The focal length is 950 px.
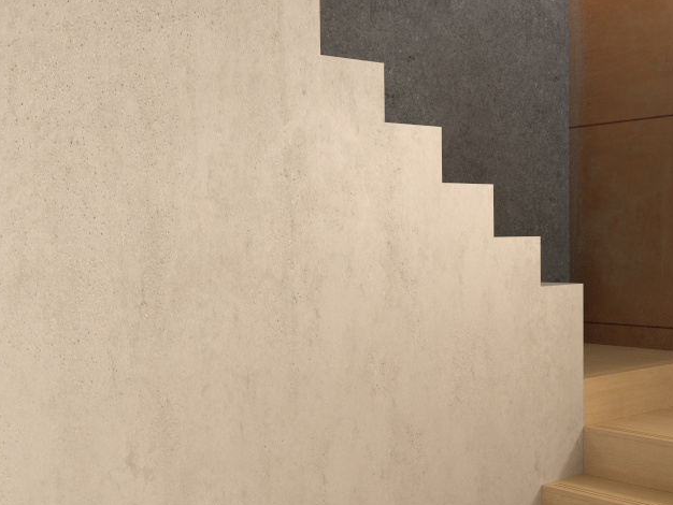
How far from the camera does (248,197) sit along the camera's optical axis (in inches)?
104

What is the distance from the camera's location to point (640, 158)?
4548 mm

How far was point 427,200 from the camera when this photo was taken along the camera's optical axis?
308 centimetres

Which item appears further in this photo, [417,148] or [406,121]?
[406,121]

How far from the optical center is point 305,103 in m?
2.76

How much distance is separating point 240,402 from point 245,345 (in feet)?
0.52

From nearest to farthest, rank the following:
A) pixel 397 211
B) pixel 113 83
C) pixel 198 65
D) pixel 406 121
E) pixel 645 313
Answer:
pixel 113 83 < pixel 198 65 < pixel 397 211 < pixel 406 121 < pixel 645 313

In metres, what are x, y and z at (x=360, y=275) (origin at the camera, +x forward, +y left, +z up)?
(2.89, -0.07, -0.07)

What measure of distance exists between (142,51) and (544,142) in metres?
2.76

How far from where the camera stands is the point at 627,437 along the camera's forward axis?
347 centimetres

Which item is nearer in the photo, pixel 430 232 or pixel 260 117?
pixel 260 117

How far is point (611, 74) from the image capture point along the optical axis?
4662mm

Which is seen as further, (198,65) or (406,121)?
(406,121)

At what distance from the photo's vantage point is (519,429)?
338cm

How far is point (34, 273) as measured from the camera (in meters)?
2.23

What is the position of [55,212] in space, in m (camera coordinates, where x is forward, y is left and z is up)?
(2.27, 0.67, 0.10)

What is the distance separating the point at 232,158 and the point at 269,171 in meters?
0.13

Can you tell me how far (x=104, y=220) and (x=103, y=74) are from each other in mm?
360

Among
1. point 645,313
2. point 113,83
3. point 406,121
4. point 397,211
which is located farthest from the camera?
point 645,313

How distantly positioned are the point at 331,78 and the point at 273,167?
34 cm

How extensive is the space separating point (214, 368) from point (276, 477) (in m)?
0.39

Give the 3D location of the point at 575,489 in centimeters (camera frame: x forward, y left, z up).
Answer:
(339, -85, -84)

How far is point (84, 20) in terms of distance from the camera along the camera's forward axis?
232 cm
